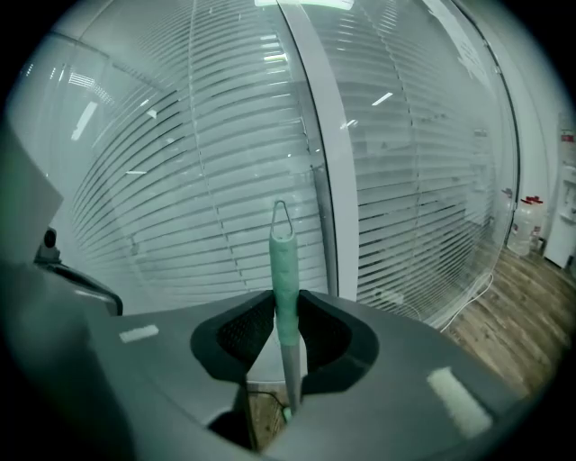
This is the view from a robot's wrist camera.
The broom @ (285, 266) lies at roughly 101 millimetres from the camera.
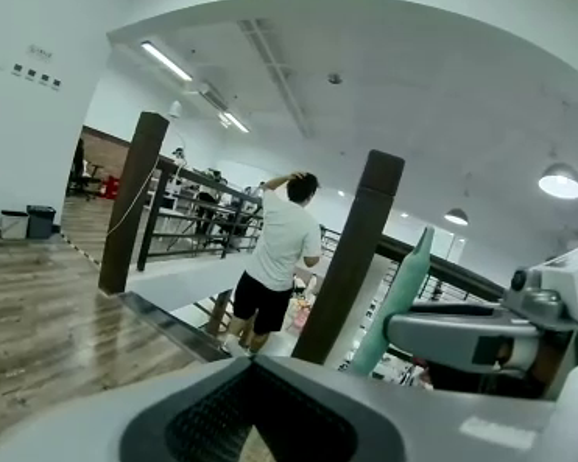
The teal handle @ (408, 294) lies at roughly 167 millimetres from the camera.
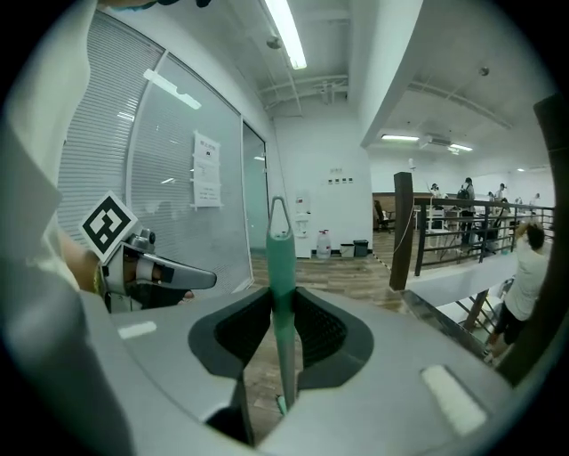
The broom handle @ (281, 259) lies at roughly 97 millimetres from the camera.
